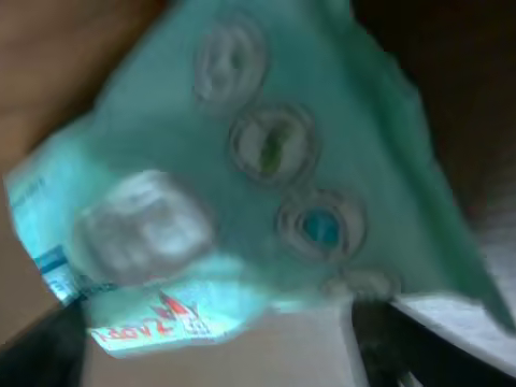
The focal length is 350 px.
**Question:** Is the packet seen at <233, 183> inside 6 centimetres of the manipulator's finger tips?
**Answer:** Yep

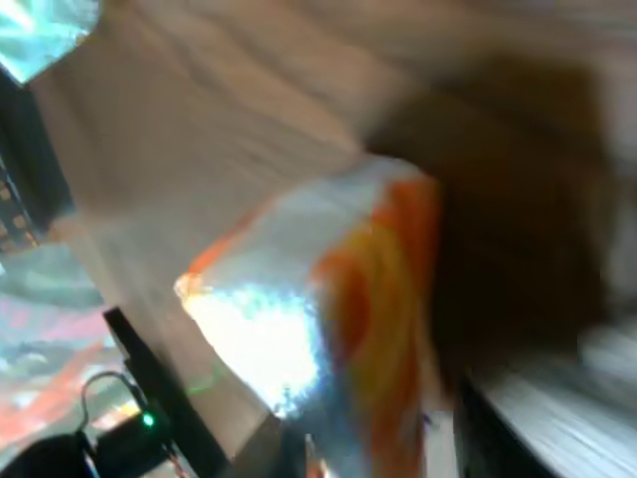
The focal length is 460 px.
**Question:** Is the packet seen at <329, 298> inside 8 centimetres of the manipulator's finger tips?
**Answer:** Yep

